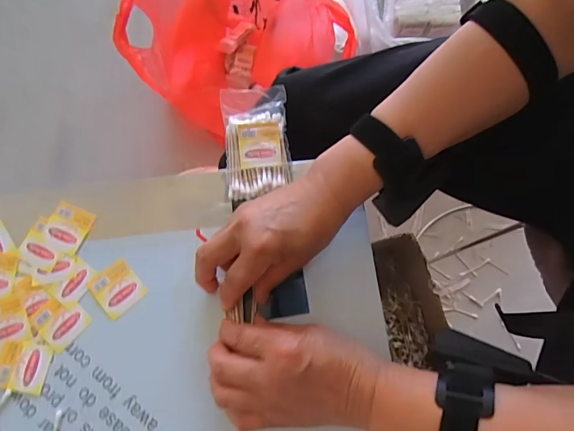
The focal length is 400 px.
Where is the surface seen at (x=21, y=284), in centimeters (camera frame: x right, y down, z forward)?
(-23.9, 6.2, 36.3)

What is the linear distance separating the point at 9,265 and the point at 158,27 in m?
0.61

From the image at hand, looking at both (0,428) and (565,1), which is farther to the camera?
(0,428)

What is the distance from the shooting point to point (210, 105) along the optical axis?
2.580ft

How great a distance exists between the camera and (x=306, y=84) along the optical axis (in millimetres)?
393

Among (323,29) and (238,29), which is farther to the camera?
(238,29)

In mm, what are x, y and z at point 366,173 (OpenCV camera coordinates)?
(61, -32, 308)

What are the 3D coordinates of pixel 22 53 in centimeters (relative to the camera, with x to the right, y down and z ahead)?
(-87.7, -53.9, 133.7)

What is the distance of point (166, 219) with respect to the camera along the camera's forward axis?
384mm

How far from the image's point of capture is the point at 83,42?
1.28 meters

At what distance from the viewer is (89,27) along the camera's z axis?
124.6cm

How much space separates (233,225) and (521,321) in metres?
0.30

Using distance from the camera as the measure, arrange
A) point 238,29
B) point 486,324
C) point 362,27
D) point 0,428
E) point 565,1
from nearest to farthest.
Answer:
point 565,1 → point 0,428 → point 362,27 → point 486,324 → point 238,29

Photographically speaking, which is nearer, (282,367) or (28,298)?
(282,367)

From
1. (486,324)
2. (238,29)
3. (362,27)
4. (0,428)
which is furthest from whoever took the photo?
(238,29)

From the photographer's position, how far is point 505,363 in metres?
0.30

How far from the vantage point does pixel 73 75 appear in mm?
1366

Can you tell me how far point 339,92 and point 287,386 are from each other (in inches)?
10.20

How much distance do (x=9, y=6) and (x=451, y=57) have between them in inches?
56.63

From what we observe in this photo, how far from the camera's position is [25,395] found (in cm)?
33.9

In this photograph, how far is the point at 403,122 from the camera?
11.82 inches

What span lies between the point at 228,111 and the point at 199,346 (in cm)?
22.2

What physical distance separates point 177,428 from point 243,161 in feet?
0.78
